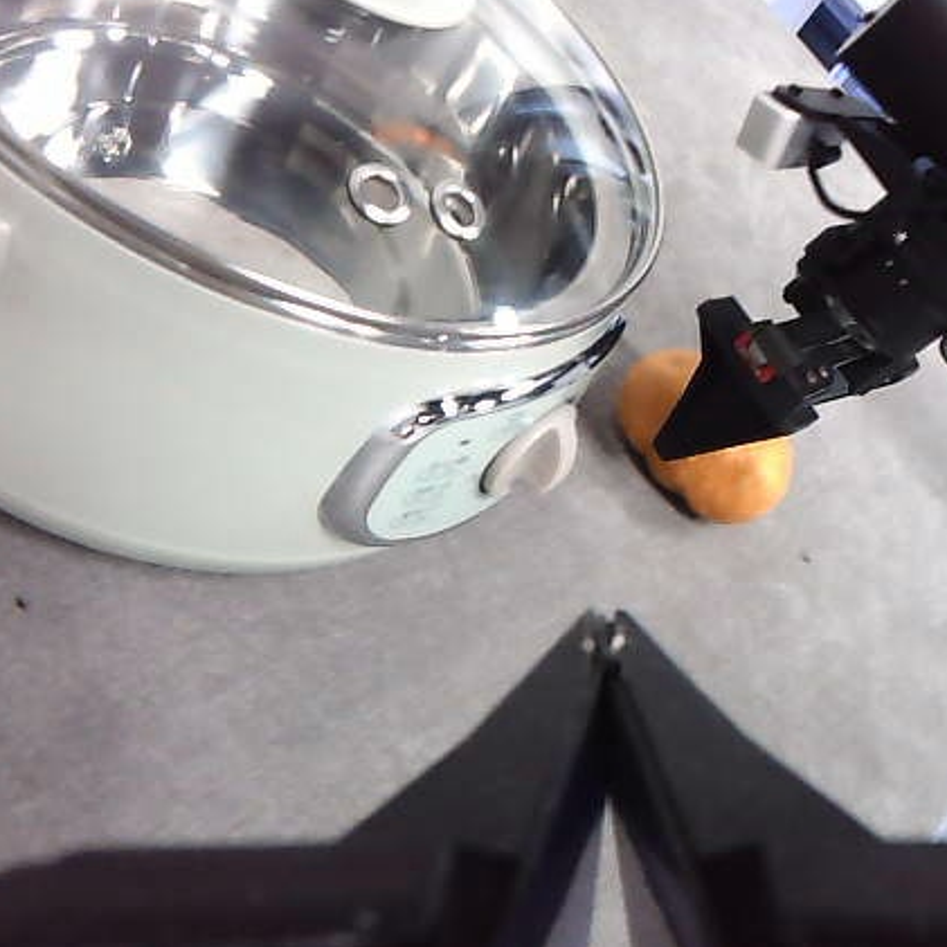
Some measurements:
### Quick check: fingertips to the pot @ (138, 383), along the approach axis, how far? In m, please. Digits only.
0.129

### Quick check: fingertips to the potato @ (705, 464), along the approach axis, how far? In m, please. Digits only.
0.320

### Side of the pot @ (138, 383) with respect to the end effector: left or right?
left

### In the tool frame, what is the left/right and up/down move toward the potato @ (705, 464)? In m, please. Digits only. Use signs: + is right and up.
0.047, -0.103

